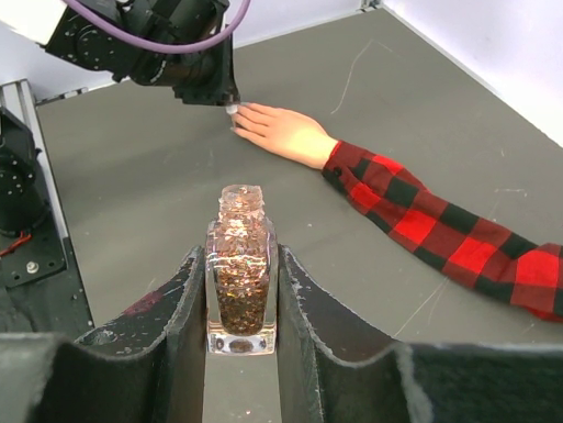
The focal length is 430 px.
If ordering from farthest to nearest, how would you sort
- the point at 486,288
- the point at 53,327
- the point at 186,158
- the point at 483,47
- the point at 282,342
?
the point at 483,47 → the point at 186,158 → the point at 486,288 → the point at 53,327 → the point at 282,342

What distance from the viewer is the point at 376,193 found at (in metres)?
0.555

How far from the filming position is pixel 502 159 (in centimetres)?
64.9

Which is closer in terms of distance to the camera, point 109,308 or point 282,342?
point 282,342

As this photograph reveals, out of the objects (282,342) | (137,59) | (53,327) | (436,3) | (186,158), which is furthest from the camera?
(436,3)

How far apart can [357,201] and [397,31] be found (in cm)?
45.8

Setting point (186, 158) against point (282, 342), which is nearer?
point (282, 342)

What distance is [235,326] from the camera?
12.7cm

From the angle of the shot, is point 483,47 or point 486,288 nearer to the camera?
point 486,288

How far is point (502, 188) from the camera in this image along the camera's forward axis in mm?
615

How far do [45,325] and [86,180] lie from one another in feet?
0.702

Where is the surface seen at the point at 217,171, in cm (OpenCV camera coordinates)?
(-9.1, -5.7, 60.9)

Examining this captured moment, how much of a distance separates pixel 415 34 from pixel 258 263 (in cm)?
84.9

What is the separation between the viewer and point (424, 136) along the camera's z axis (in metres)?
0.669

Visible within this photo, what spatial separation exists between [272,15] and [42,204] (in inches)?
23.31

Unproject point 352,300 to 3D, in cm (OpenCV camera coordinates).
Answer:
(8.2, 10.2, 50.5)

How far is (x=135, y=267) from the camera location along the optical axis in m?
0.516

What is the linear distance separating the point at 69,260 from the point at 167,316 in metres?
0.490

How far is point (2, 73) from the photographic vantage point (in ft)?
2.257

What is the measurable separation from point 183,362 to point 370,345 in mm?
32

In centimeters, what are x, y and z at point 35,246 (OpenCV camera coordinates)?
(-30.3, 4.4, 51.2)

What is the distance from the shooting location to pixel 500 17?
712 mm

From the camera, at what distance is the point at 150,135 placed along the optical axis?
2.126ft
